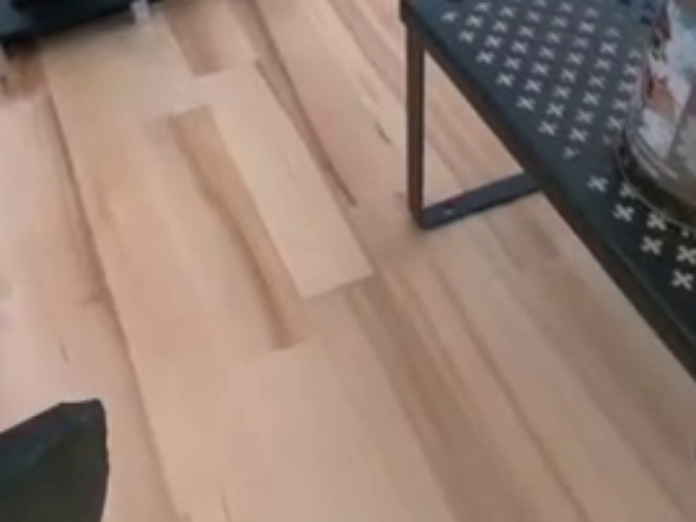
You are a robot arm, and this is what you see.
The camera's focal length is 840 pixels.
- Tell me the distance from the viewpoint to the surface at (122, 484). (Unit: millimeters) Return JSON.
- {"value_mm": 380}
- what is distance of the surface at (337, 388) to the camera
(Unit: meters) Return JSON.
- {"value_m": 0.407}
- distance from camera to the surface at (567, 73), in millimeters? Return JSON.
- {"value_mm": 341}
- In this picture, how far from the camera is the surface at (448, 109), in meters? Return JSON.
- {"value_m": 0.535}
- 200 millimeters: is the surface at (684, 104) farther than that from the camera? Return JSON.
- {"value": true}
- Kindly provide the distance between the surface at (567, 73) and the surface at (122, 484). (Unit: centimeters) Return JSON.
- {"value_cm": 26.4}
